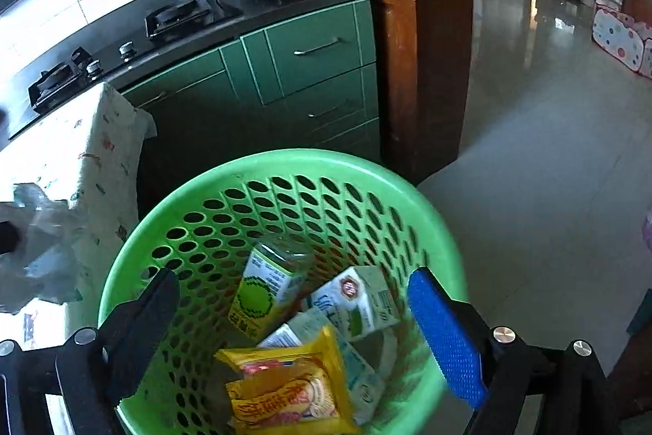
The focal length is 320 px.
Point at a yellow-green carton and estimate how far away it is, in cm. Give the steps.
Location: (267, 289)
Endpoints: (241, 278), (297, 299)
Span in pixels = √((297 - 241)² + (299 - 278)²) = 60 px
Actual span ≈ 6.2 cm
Depth = focal length · actual span / span in pixels = 320 · 6.2 / 60 = 33.1 cm
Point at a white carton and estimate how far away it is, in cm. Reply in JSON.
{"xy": [354, 299], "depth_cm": 27.6}
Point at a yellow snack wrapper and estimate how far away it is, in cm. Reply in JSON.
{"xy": [287, 392], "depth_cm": 19.3}
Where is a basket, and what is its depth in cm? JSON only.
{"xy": [272, 165], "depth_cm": 29.0}
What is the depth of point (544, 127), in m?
1.252
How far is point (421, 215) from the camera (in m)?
0.215
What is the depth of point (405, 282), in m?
0.259
